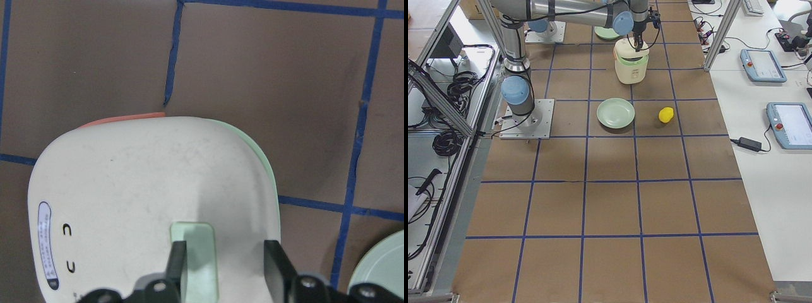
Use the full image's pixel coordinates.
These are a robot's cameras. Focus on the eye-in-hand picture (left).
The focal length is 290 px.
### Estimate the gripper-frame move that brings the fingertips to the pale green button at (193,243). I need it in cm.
Travel 1.8 cm left, 0.8 cm up and 0.3 cm forward.

